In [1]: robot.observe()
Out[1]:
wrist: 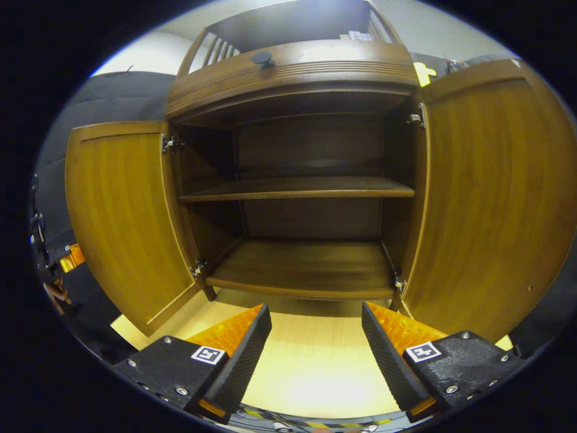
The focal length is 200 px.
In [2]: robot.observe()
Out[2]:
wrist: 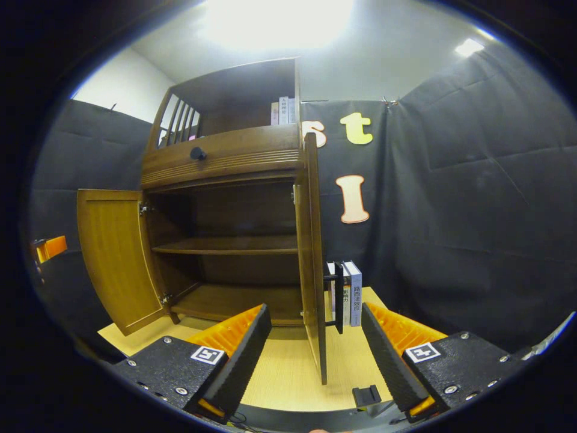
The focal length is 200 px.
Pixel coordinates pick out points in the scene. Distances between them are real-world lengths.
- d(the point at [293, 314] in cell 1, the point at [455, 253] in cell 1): 437 mm
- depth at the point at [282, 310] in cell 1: 487 mm
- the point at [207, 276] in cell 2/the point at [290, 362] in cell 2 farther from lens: The point at [207, 276] in cell 2
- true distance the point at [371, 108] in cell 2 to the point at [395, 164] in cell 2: 558 mm
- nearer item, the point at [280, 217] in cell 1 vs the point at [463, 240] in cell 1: The point at [463, 240] in cell 1
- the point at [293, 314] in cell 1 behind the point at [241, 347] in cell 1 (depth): 387 mm
